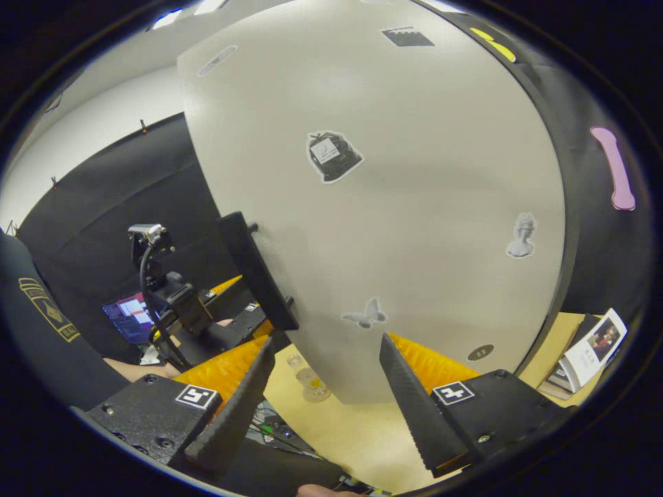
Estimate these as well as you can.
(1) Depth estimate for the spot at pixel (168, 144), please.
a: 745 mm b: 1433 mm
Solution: a
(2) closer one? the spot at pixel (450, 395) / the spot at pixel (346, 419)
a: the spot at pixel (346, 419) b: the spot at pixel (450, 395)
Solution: b
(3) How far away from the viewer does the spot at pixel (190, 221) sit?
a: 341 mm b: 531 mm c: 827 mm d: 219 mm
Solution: c
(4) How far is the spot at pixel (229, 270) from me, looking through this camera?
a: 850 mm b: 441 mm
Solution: a
